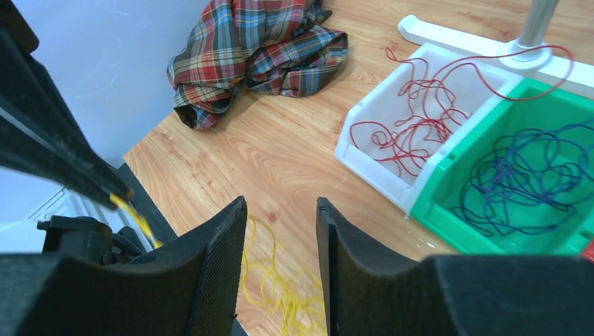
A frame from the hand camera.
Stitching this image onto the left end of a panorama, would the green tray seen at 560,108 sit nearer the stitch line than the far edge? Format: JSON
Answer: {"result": "yes"}
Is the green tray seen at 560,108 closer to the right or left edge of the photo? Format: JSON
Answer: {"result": "right"}
